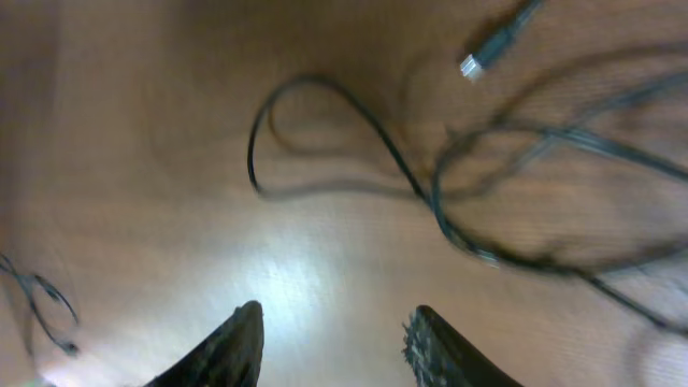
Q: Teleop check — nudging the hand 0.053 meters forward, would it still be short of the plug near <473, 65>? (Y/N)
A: Y
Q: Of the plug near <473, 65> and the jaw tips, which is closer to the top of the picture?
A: the plug near <473, 65>
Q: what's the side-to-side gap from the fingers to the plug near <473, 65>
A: right: 2 inches
